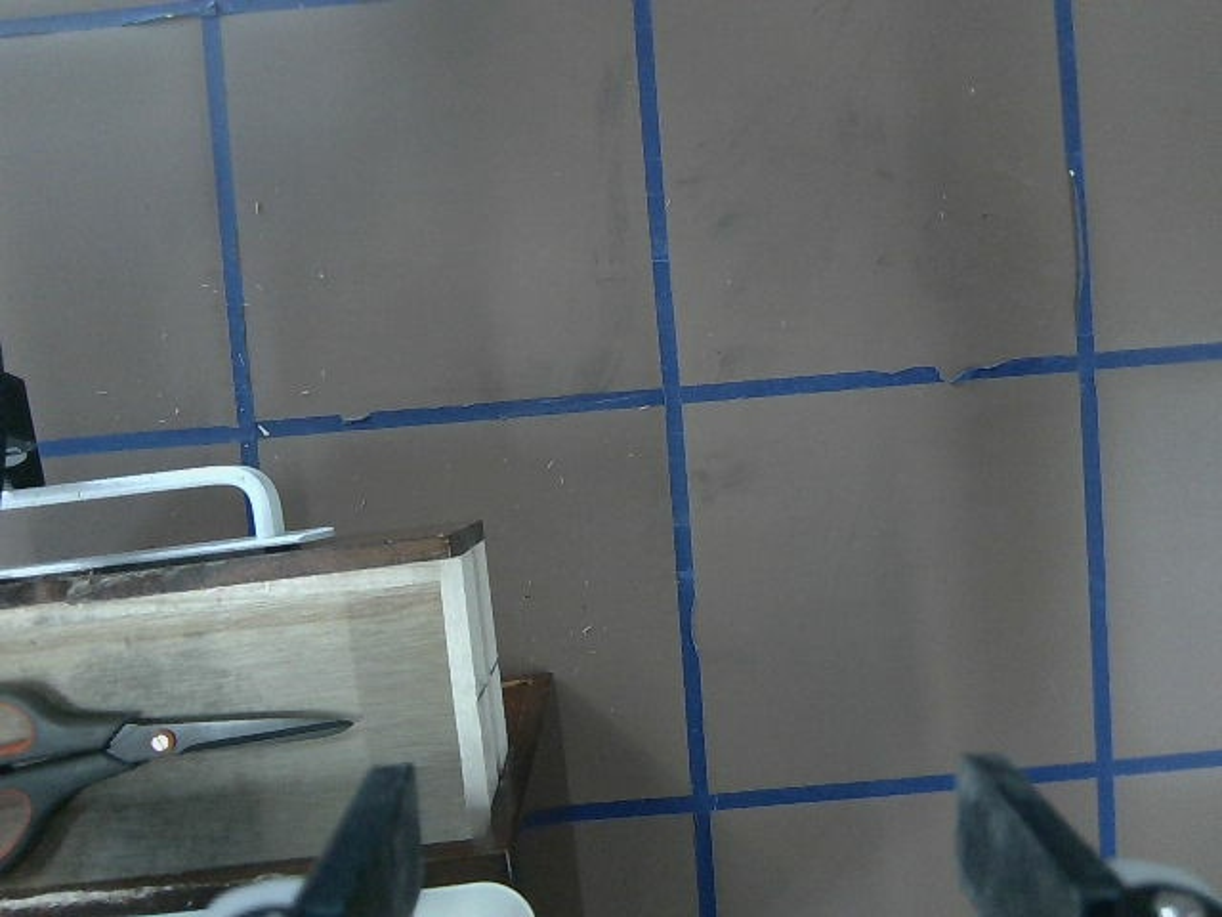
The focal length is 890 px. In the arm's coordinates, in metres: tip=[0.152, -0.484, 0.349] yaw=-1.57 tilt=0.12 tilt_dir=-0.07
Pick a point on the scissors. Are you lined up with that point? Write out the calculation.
Scissors: pixel (58, 746)
Spot straight below the gripper: (637, 569)
Offset right in the image ~ -0.248 m
Offset up in the image ~ -0.055 m
Image right, in the arm's axes = (cos(yaw), sin(yaw)) = (cos(-1.57), sin(-1.57)) = (0.001, -1.000)
Image up, in the arm's axes = (-sin(yaw), cos(yaw)) = (1.000, 0.001)
Move = offset right * image right + offset up * image up = -0.248 * (0.001, -1.000) + (-0.055) * (1.000, 0.001) = (-0.055, 0.248) m
Target = tip + move = (0.152, -0.484) + (-0.055, 0.248) = (0.097, -0.236) m
Distance to move = sqrt((-0.055)**2 + 0.248**2) = 0.254 m
Lined up (within 0.02 m)? 0.254 >= 0.02, so no
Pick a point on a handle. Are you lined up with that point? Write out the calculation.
Handle: pixel (35, 791)
Spot straight below the gripper: (637, 569)
Offset right in the image ~ -0.256 m
Offset up in the image ~ -0.073 m
Image right, in the arm's axes = (cos(yaw), sin(yaw)) = (cos(-1.57), sin(-1.57)) = (0.001, -1.000)
Image up, in the arm's axes = (-sin(yaw), cos(yaw)) = (1.000, 0.001)
Move = offset right * image right + offset up * image up = -0.256 * (0.001, -1.000) + (-0.073) * (1.000, 0.001) = (-0.073, 0.256) m
Target = tip + move = (0.152, -0.484) + (-0.073, 0.256) = (0.079, -0.228) m
Distance to move = sqrt((-0.073)**2 + 0.256**2) = 0.266 m
Lined up (within 0.02 m)? 0.266 >= 0.02, so no
